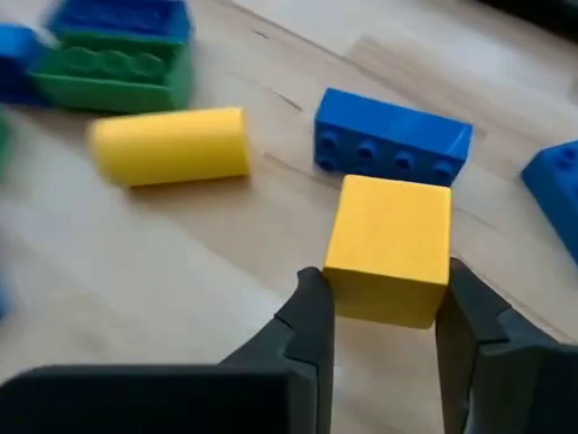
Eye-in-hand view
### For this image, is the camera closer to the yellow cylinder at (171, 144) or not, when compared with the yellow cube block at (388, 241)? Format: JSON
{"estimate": false}

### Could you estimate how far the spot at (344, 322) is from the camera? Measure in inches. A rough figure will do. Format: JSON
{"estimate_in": 6}

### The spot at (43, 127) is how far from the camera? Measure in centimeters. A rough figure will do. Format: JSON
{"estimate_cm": 21}

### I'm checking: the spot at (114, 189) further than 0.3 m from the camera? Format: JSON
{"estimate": false}

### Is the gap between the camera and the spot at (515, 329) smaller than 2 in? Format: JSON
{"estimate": false}

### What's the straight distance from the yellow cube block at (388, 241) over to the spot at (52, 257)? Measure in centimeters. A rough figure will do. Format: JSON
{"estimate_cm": 15}

